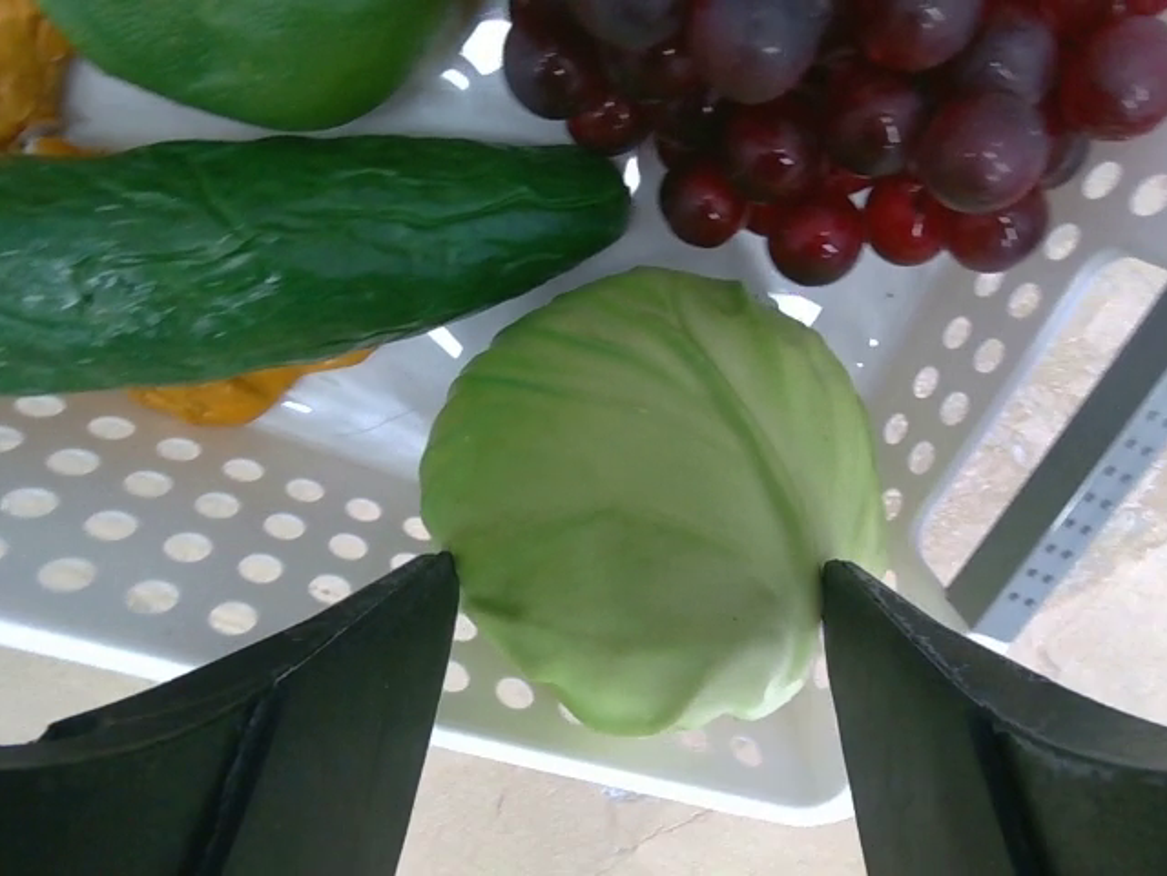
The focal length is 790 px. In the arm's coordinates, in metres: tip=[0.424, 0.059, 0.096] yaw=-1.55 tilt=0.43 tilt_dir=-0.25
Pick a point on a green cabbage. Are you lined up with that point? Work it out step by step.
Green cabbage: pixel (648, 466)
Spot straight below the gripper: (638, 571)
Gap right in the image ≈ 0.001 m
Gap up in the image ≈ 0.024 m
Image right, in the arm's axes = (cos(yaw), sin(yaw)) = (cos(-1.55), sin(-1.55)) = (0.021, -1.000)
Image up, in the arm's axes = (-sin(yaw), cos(yaw)) = (1.000, 0.021)
Move = gap right × image right + gap up × image up = 0.001 × (0.021, -1.000) + 0.024 × (1.000, 0.021) = (0.024, 0.000) m
New position = tip + move = (0.424, 0.059) + (0.024, 0.000) = (0.448, 0.059) m
Length of the move = √(0.024² + 0.000²) = 0.024 m
Lined up (within 0.02 m)? 0.024 ≥ 0.02, so no
